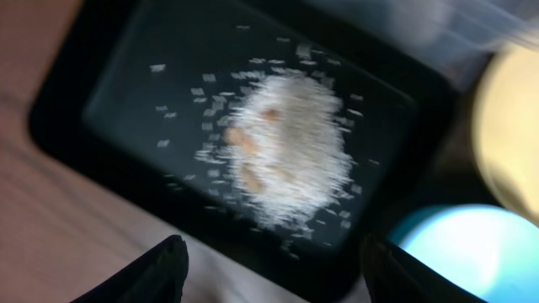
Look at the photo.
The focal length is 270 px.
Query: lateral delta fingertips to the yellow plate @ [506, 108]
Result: 19.1 cm right
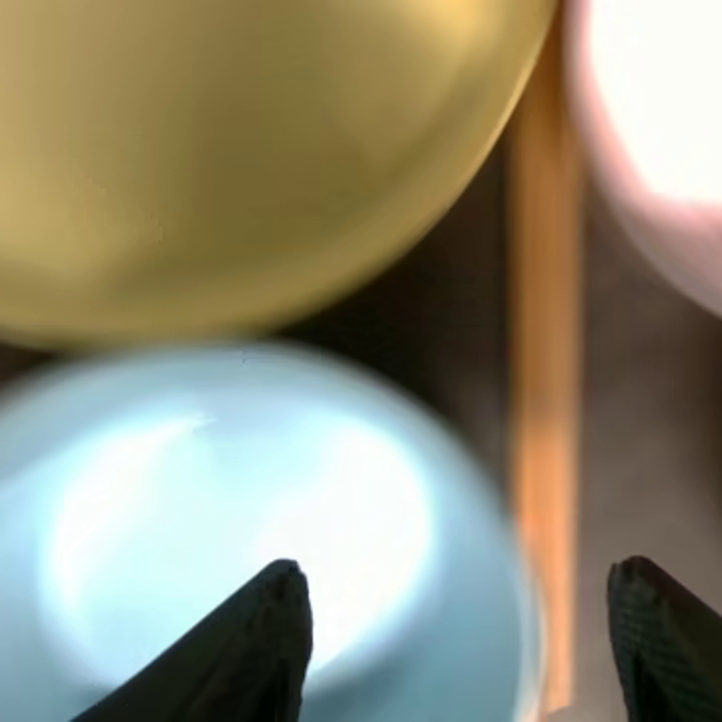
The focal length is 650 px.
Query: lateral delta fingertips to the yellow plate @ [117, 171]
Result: 7.7 cm left
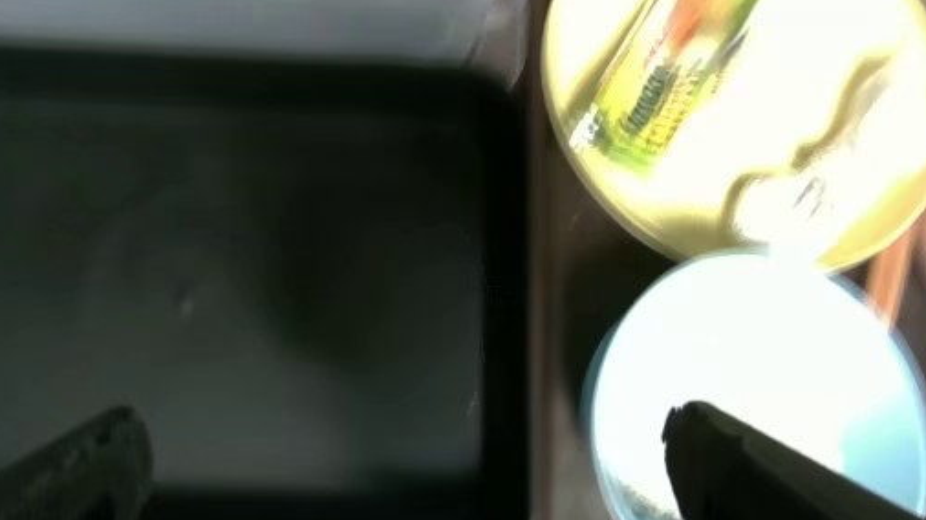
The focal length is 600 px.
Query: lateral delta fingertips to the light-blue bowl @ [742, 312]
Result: 14.4 cm right
